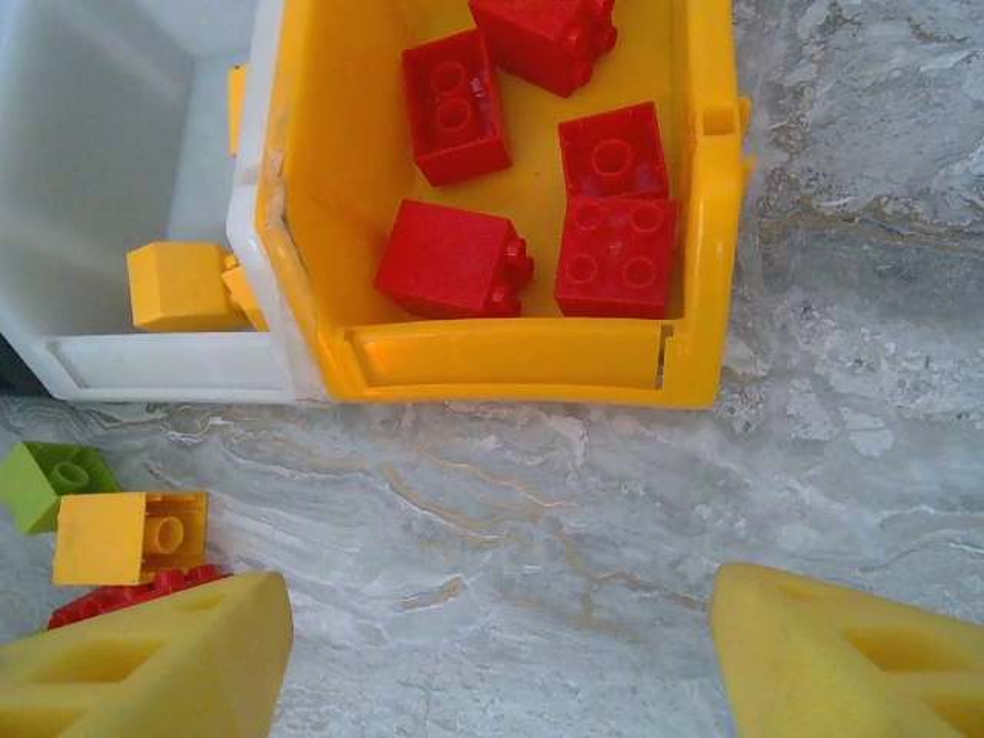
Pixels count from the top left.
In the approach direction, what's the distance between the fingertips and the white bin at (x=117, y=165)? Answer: 18.8 cm
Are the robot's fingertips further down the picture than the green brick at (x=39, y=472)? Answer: Yes
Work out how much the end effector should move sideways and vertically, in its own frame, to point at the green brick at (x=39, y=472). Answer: Left: 17.3 cm / down: 5.9 cm
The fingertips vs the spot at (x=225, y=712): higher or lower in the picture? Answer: Higher
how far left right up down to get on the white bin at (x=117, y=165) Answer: Left: 15.5 cm / up: 4.4 cm
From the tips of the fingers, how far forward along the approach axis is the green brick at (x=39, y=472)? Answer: 11.8 cm
